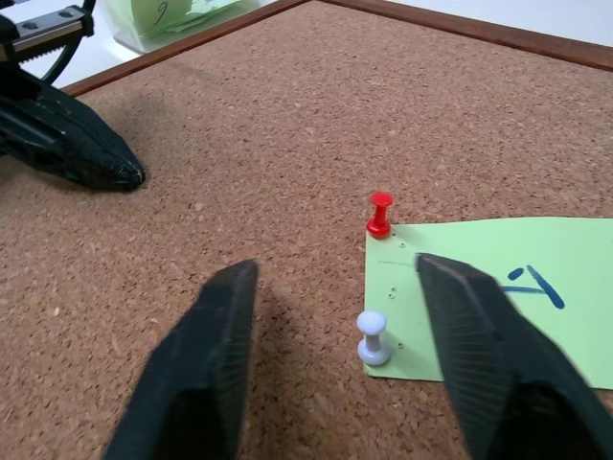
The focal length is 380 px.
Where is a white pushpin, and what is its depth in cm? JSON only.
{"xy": [373, 337], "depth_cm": 8.8}
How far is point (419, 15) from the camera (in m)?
0.238
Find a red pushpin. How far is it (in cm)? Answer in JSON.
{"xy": [380, 213], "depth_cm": 11.5}
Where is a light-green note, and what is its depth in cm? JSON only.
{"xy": [527, 251], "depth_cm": 10.9}
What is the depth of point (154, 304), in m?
0.116
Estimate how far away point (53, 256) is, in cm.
13.7
